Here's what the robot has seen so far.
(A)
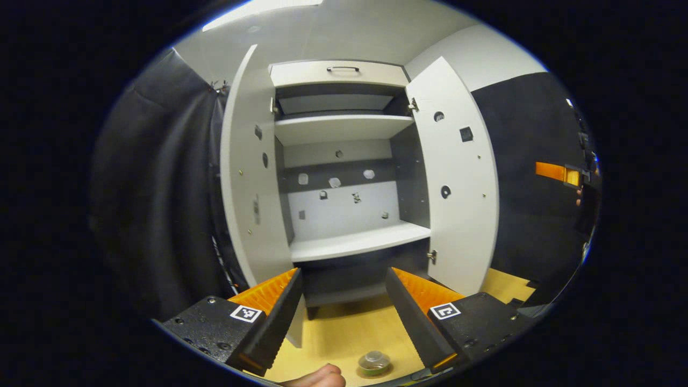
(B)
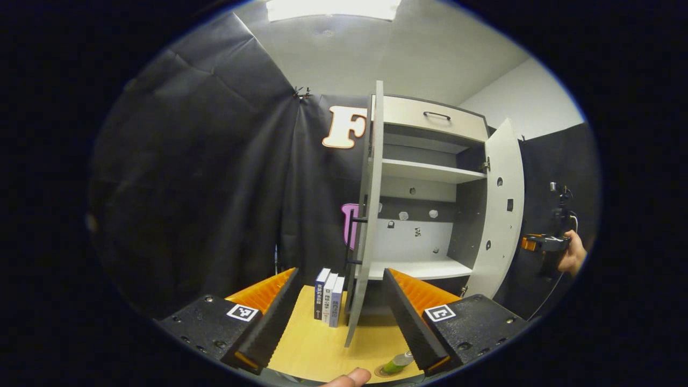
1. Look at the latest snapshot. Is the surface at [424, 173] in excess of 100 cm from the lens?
No
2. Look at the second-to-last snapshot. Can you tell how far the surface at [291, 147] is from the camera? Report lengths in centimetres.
Somewhere near 67.6 cm.
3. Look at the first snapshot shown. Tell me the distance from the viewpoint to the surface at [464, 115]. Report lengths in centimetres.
The camera is 29.2 cm from the surface at [464, 115].
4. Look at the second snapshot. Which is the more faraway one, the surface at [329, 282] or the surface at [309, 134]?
The surface at [309, 134] is further.
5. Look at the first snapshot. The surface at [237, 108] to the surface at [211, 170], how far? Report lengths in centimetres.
The distance is about 68.7 cm.
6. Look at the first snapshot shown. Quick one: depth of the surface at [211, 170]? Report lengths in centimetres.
Roughly 66.3 cm.
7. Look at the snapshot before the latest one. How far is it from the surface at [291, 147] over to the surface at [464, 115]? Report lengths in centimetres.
Roughly 64.0 cm.
